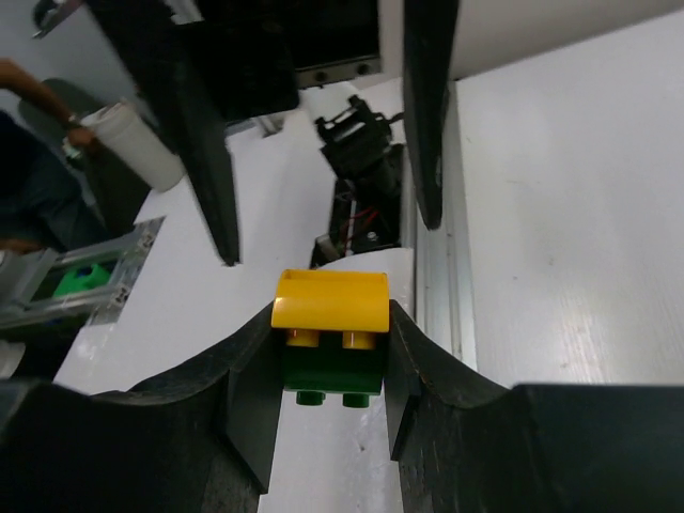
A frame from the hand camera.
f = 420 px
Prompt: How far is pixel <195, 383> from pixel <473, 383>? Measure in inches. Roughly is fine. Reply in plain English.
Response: The estimated distance from pixel <473, 383> to pixel <195, 383> is 2 in.

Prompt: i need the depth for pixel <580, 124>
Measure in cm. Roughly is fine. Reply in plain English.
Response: The distance from the camera to pixel <580, 124> is 53 cm.

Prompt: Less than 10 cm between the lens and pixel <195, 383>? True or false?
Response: True

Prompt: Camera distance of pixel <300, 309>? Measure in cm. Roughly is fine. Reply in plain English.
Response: The camera sees pixel <300, 309> at a depth of 11 cm.

